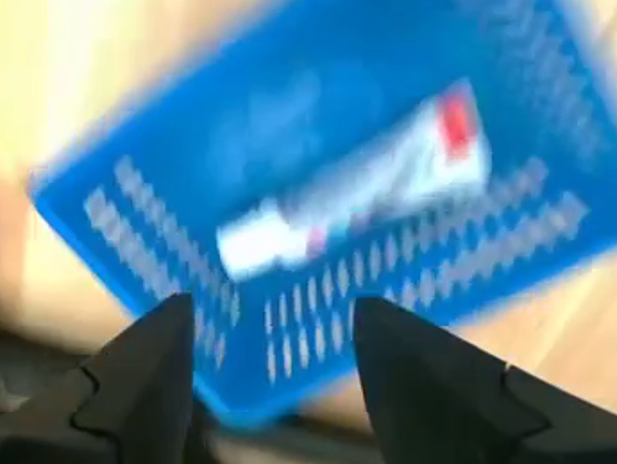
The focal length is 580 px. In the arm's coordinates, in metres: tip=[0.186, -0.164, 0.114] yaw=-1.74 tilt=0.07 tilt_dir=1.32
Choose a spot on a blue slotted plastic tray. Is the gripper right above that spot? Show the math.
Blue slotted plastic tray: at (274, 120)
Where the gripper would land: (273, 169)
Gap right in the image ≈ 0.000 m
Gap up in the image ≈ 0.018 m
Image right, in the arm's axes = (cos(yaw), sin(yaw)) = (cos(-1.74), sin(-1.74)) = (-0.168, -0.986)
Image up, in the arm's axes = (-sin(yaw), cos(yaw)) = (0.986, -0.168)
Move = gap right · image right + gap up · image up = 0.000 · (-0.168, -0.986) + 0.018 · (0.986, -0.168) = (0.018, -0.003) m
Goal = tip + move = (0.186, -0.164) + (0.018, -0.003) = (0.204, -0.167) m
Length of the move = √(0.018² + (-0.003)²) = 0.018 m
Lined up (within 0.02 m)? 0.018 < 0.02, so yes
